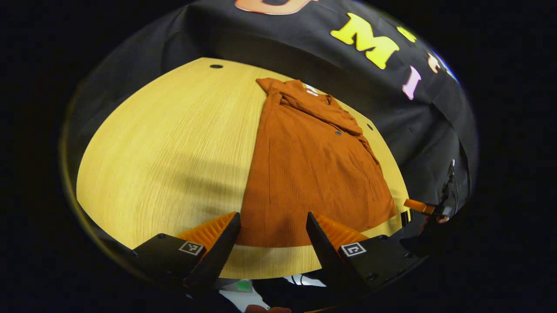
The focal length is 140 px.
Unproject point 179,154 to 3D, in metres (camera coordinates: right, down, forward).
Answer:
(-0.125, -0.007, 0.145)

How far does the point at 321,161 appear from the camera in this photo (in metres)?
0.239

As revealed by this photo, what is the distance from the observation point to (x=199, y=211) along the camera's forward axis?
0.395 feet

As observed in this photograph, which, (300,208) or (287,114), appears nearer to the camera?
(300,208)

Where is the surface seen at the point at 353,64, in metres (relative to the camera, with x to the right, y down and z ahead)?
(0.368, -0.520, 0.439)

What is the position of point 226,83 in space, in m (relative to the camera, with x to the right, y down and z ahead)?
(-0.131, -0.218, 0.288)

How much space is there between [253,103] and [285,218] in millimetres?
255

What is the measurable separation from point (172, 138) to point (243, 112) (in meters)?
0.139

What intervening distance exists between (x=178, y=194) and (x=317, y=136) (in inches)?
10.60

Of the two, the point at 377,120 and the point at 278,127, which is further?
the point at 377,120

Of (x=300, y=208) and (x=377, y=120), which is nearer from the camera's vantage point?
(x=300, y=208)

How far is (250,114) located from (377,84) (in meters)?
0.728

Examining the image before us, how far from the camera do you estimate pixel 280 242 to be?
0.440 ft

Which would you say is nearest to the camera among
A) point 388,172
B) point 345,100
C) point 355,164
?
point 355,164

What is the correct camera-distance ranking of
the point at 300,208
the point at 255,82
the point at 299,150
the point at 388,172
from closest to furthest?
the point at 300,208
the point at 299,150
the point at 255,82
the point at 388,172

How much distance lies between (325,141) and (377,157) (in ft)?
1.062

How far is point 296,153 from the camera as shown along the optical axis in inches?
8.87

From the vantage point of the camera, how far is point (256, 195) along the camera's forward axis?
0.518 feet

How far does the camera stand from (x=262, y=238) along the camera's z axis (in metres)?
0.130

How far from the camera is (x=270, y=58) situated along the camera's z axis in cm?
44.8

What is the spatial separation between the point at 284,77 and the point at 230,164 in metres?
0.538

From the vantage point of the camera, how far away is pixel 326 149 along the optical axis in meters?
0.266

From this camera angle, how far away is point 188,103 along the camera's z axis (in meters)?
0.201
